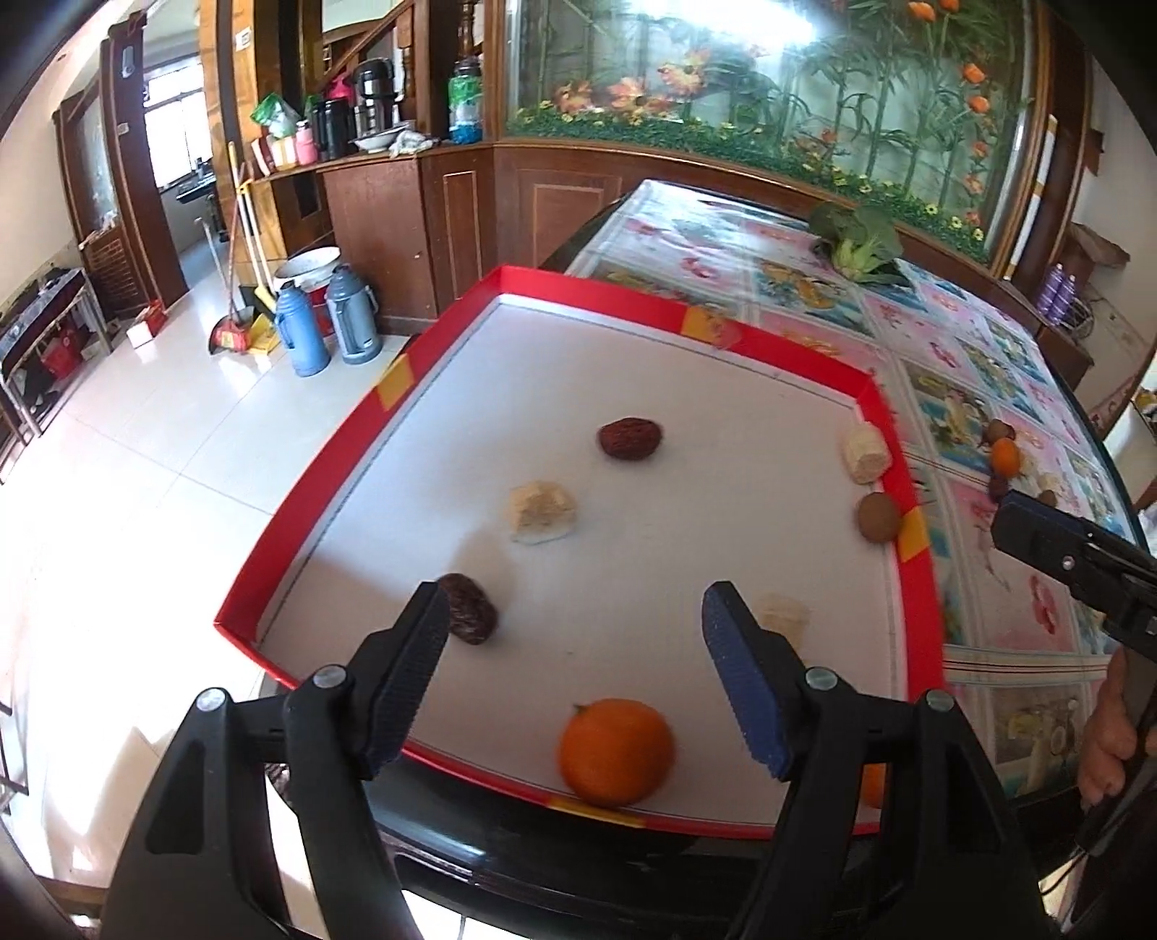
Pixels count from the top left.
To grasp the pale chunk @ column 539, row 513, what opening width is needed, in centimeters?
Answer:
2.4 centimeters
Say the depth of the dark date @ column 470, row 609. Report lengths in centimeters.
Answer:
13.2 centimeters
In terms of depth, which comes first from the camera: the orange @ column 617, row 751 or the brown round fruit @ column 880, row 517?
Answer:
The orange
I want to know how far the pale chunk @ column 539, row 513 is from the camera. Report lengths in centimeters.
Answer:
15.5 centimeters
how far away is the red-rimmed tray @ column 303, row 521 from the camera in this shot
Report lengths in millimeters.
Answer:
146 millimeters
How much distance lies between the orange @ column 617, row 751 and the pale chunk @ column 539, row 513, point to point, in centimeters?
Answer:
8.5 centimeters
